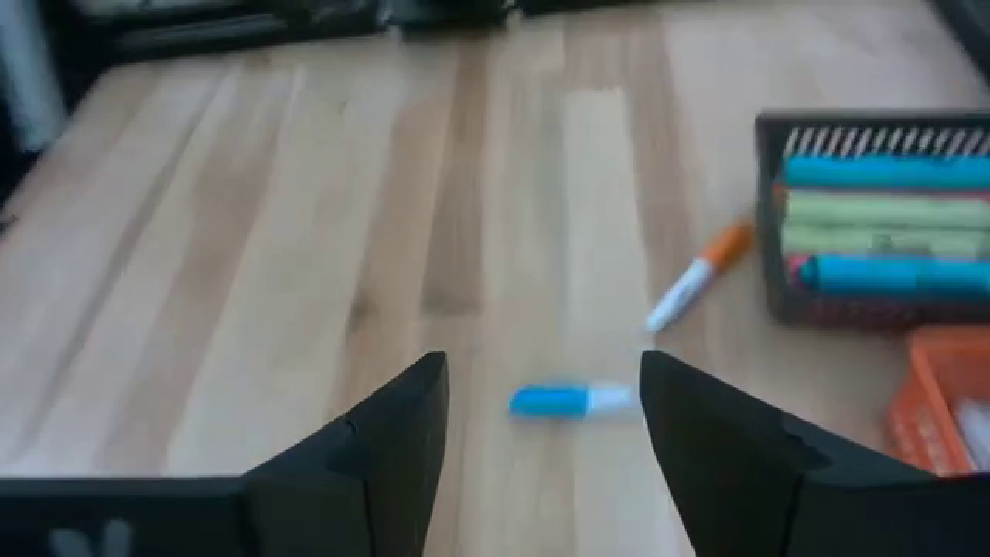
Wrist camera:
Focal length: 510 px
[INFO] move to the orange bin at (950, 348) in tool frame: right: 0.162 m; down: 0.036 m; forward: 0.073 m
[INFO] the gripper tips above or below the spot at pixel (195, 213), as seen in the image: below
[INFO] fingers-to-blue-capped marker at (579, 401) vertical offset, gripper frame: down: 0.084 m
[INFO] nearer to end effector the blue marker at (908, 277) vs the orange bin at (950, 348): the orange bin
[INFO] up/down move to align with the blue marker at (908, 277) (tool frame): down: 0.022 m
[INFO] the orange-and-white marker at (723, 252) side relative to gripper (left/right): right
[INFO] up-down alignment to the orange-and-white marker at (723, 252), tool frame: down: 0.027 m
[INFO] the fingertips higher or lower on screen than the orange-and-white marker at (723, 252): lower
